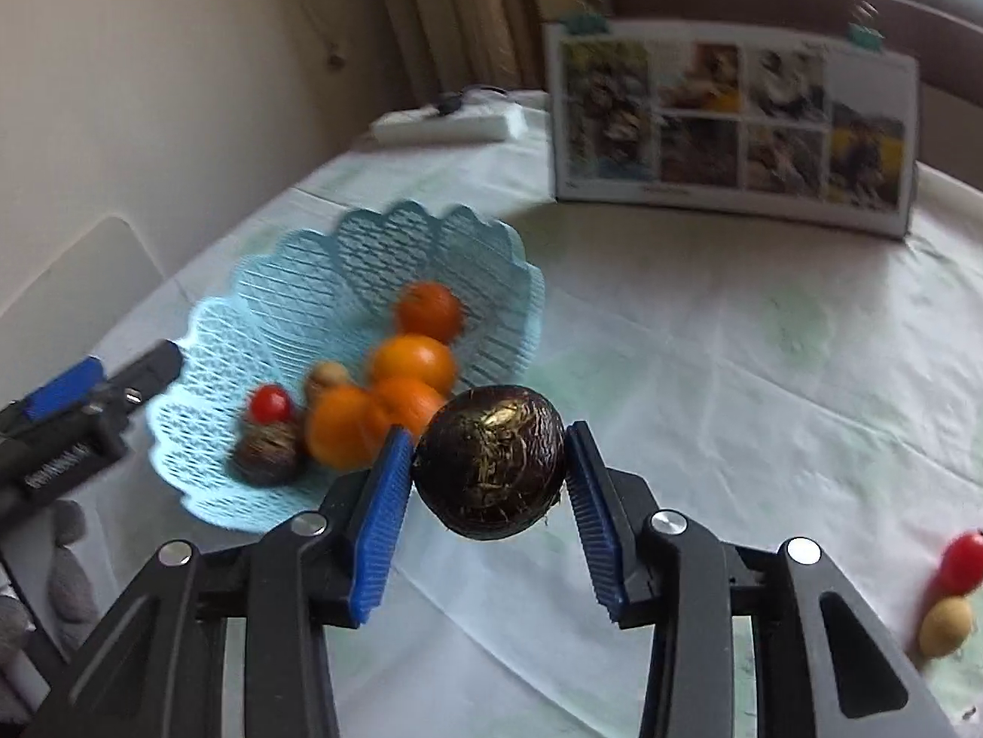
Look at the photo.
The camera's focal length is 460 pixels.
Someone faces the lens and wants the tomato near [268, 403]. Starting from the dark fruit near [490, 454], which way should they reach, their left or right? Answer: right
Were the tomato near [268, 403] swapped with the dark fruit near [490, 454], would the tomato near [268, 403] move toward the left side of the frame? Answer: no
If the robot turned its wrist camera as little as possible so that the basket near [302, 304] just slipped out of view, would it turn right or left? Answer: right
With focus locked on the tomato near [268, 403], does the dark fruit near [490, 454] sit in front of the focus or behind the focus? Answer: in front of the focus
